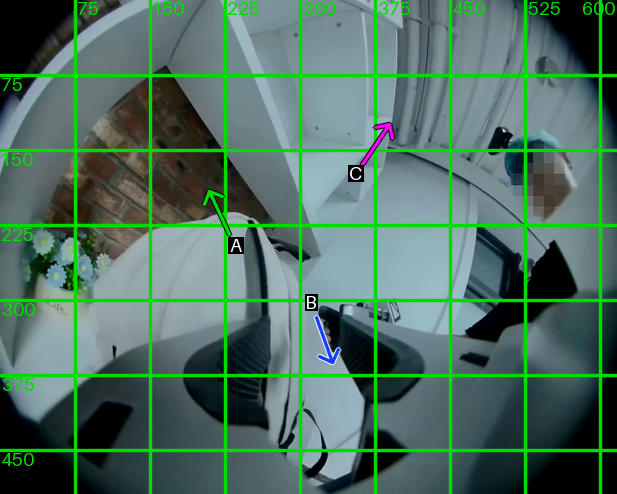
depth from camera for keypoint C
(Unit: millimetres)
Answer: 492
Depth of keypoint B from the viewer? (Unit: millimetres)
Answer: 577
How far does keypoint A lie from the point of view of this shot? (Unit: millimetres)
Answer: 388
